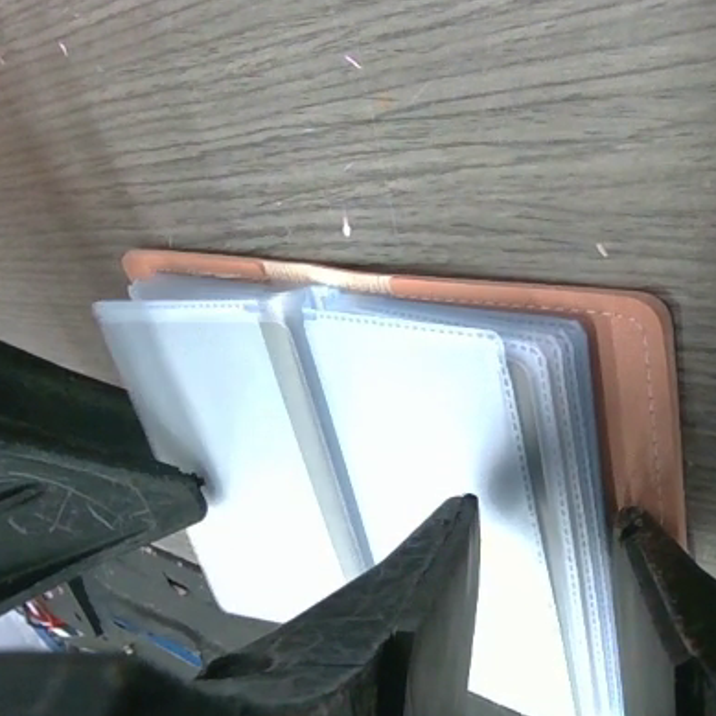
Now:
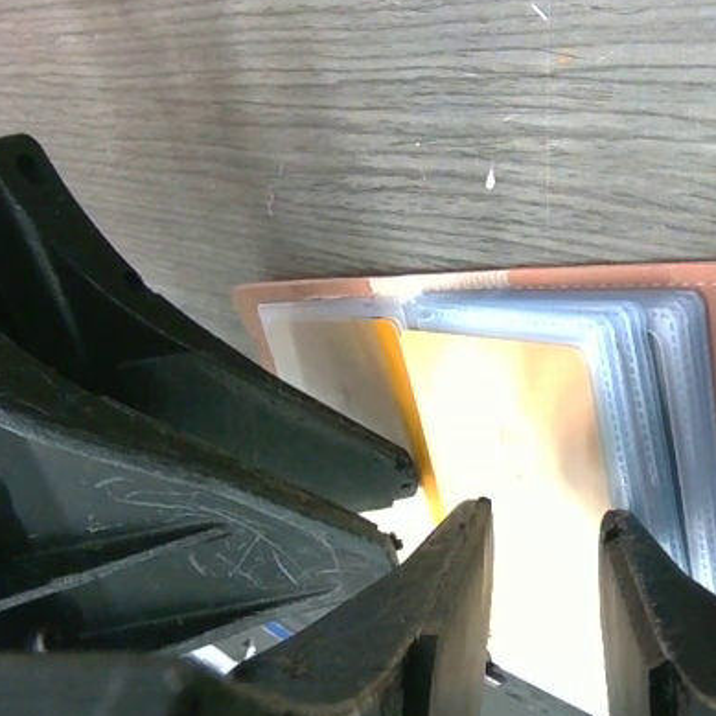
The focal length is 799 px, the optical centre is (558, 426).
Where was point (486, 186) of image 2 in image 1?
[344, 234]
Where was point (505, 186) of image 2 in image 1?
[359, 232]
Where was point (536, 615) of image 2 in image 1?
hidden
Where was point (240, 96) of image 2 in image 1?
[122, 179]
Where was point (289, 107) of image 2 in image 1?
[165, 183]
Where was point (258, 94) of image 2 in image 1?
[137, 175]
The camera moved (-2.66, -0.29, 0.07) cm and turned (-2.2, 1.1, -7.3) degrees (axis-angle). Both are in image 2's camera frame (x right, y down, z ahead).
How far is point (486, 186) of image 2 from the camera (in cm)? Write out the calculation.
Match in image 1: (344, 234)
Lens distortion: small
With the camera's turn undone = (344, 234) rotated by (2.2, -1.1, 7.3) degrees = (354, 173)
Parallax in x = 354 - 486 = -132 px
Pixels from centre = 354 - 558 = -204 px
Depth = (focal length · move right - pixels from centre · move ahead) / parallax = (799 · (-2.66) - (-204) · 0.07) / (-132) = (-2125.34 - (-14.28)) / (-132) = -2111.06 / (-132) = 16.0 cm
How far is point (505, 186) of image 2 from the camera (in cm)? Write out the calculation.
Match in image 1: (359, 232)
Lens distortion: small
With the camera's turn undone = (359, 232) rotated by (2.2, -1.1, 7.3) degrees = (369, 173)
Parallax in x = 369 - 505 = -136 px
Pixels from centre = 369 - 558 = -189 px
Depth = (focal length · move right - pixels from centre · move ahead) / parallax = (799 · (-2.66) - (-189) · 0.07) / (-136) = (-2125.34 - (-13.23)) / (-136) = -2112.11 / (-136) = 15.5 cm
